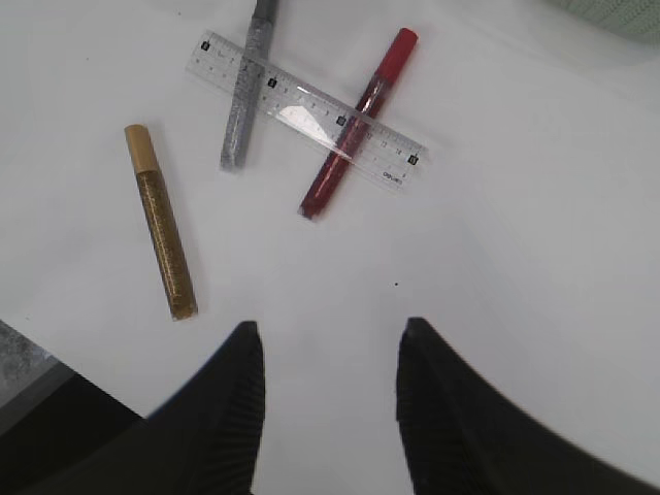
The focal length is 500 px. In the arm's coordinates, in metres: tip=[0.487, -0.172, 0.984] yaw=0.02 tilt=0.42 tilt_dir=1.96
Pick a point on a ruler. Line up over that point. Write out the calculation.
Ruler: at (388, 157)
Where the gripper would land: (372, 257)
Error right in the image ≈ 0.010 m
Error up in the image ≈ 0.062 m
Image right, in the arm's axes = (cos(yaw), sin(yaw)) = (cos(0.02), sin(0.02)) = (1.000, 0.020)
Image up, in the arm's axes = (-sin(yaw), cos(yaw)) = (-0.020, 1.000)
Move = error right · image right + error up · image up = 0.010 · (1.000, 0.020) + 0.062 · (-0.020, 1.000) = (0.009, 0.062) m
Goal = tip + move = (0.487, -0.172) + (0.009, 0.062) = (0.496, -0.110) m
Distance to move = √(0.009² + 0.062²) = 0.063 m
Lined up before moving (within 0.02 m)? 0.063 ≥ 0.02, so no
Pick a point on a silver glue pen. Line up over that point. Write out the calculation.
Silver glue pen: at (260, 33)
Where the gripper would land: (372, 257)
Error right in the image ≈ -0.070 m
Error up in the image ≈ 0.141 m
Image right, in the arm's axes = (cos(yaw), sin(yaw)) = (cos(0.02), sin(0.02)) = (1.000, 0.020)
Image up, in the arm's axes = (-sin(yaw), cos(yaw)) = (-0.020, 1.000)
Move = error right · image right + error up · image up = -0.070 · (1.000, 0.020) + 0.141 · (-0.020, 1.000) = (-0.073, 0.140) m
Goal = tip + move = (0.487, -0.172) + (-0.073, 0.140) = (0.414, -0.032) m
Distance to move = √((-0.073)² + 0.140²) = 0.158 m
Lined up before moving (within 0.02 m)? 0.158 ≥ 0.02, so no
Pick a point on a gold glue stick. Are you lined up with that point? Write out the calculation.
Gold glue stick: at (159, 213)
Where the gripper would land: (372, 257)
Error right in the image ≈ -0.135 m
Error up in the image ≈ 0.028 m
Image right, in the arm's axes = (cos(yaw), sin(yaw)) = (cos(0.02), sin(0.02)) = (1.000, 0.020)
Image up, in the arm's axes = (-sin(yaw), cos(yaw)) = (-0.020, 1.000)
Move = error right · image right + error up · image up = -0.135 · (1.000, 0.020) + 0.028 · (-0.020, 1.000) = (-0.136, 0.025) m
Goal = tip + move = (0.487, -0.172) + (-0.136, 0.025) = (0.351, -0.147) m
Distance to move = √((-0.136)² + 0.025²) = 0.138 m
Lined up (within 0.02 m)? 0.138 ≥ 0.02, so no
